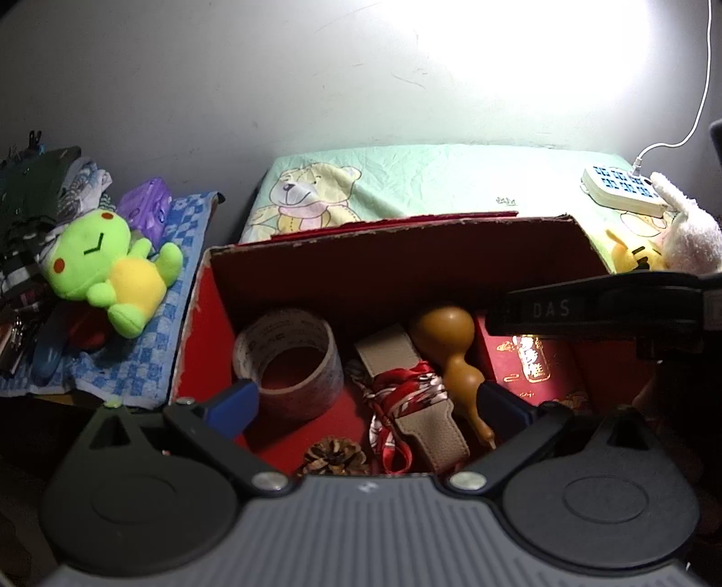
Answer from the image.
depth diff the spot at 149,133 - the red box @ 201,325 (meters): 0.322
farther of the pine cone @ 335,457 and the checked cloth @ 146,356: checked cloth
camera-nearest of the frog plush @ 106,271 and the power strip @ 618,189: frog plush
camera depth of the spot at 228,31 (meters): 0.402
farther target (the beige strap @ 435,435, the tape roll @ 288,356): tape roll
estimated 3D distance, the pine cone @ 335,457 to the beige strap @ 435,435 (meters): 0.072
